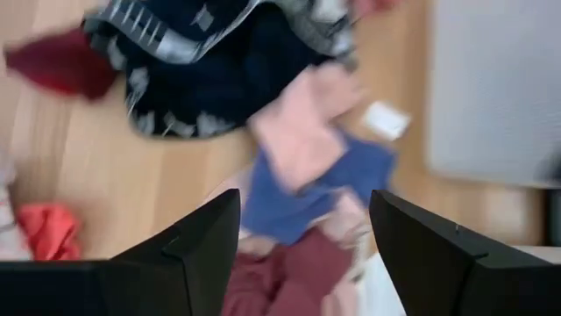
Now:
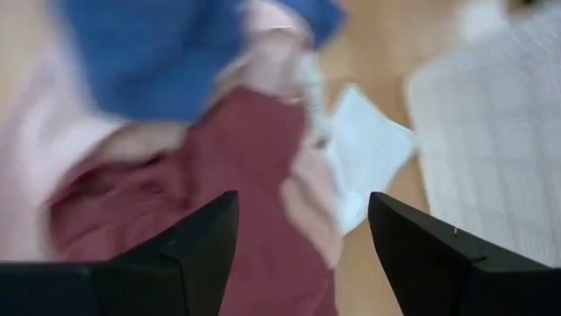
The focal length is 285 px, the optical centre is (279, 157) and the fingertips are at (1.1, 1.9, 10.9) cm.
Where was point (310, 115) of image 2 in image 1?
[355, 260]
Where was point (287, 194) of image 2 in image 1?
[323, 304]
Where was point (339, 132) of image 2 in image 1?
[369, 275]
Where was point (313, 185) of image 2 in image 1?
[342, 305]
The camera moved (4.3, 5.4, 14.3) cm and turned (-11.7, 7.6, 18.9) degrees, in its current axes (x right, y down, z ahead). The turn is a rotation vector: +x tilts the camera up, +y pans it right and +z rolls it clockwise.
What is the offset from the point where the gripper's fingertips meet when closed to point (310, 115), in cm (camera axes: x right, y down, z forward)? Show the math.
Match in image 1: (355, 260)
Lens distortion: small
With the camera's turn undone = (355, 260) rotated by (11.7, -7.6, -18.9) degrees = (332, 175)
Disparity in y = 175 - 115 = 60 px
Pixels from centre = 175 - 157 = 18 px
Depth = (focal length × move down - pixels from centre × move ahead) / disparity = (285 × 5.4 - 18 × 14.3) / 60 = (1539 - 257.4) / 60 = 1281.6 / 60 = 21.4 cm
Right of the camera = (x - centre x) × depth / focal length = (310 - 279) × 21.4 / 285 = 2.3 cm
Down from the camera = (y - centre y) × depth / focal length = (115 - 157) × 21.4 / 285 = -3.2 cm
Offset = (right, down, depth) - fingertips = (2.3, -3.2, 21.4) - (1.1, 1.9, 10.9) = (1.2, -5.1, 10.5) cm
Is that point where the fingertips would close? no
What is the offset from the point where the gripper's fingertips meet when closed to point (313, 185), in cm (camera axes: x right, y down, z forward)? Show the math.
Match in image 1: (342, 305)
Lens distortion: small
With the camera's turn undone = (342, 305) rotated by (11.7, -7.6, -18.9) degrees = (332, 216)
Disparity in y = 216 - 185 = 31 px
Pixels from centre = 216 - 157 = 59 px
Depth = (focal length × move down - pixels from centre × move ahead) / disparity = (285 × 5.4 - 59 × 14.3) / 31 = (1539 - 843.7) / 31 = 695.3 / 31 = 22.4 cm
Right of the camera = (x - centre x) × depth / focal length = (313 - 279) × 22.4 / 285 = 2.7 cm
Down from the camera = (y - centre y) × depth / focal length = (185 - 157) × 22.4 / 285 = 2.2 cm
Offset = (right, down, depth) - fingertips = (2.7, 2.2, 22.4) - (1.1, 1.9, 10.9) = (1.6, 0.3, 11.5) cm
Is that point where the fingertips would close? no
